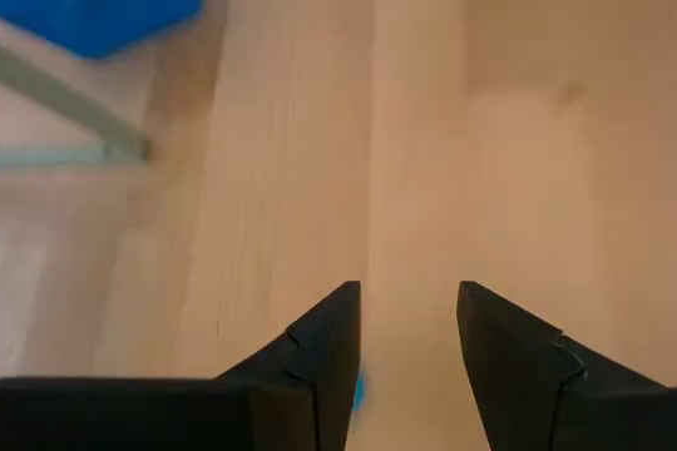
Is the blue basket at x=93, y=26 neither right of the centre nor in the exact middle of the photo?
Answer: Yes
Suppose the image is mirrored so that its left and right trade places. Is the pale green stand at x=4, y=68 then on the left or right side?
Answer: Right
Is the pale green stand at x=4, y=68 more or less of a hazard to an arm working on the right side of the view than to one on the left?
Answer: Less
